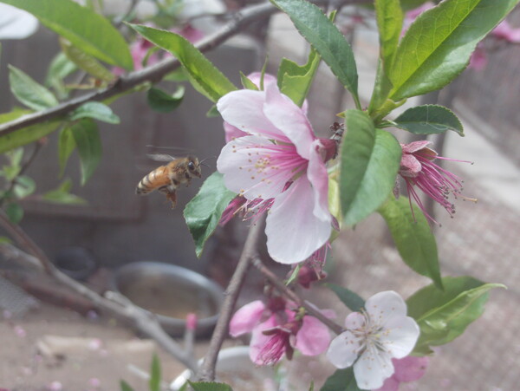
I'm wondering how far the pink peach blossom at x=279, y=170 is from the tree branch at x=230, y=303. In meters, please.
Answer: 0.057 metres
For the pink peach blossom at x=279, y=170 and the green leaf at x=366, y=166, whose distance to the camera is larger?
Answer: the pink peach blossom
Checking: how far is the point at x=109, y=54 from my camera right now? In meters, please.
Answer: 0.257 metres
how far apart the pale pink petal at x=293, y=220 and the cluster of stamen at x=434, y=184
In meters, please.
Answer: 0.038 metres
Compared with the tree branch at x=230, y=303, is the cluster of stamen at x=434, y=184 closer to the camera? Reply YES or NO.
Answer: YES
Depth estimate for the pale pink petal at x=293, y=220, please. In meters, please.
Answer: 0.171 metres
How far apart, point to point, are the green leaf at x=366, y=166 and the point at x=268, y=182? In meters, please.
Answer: 0.033 metres
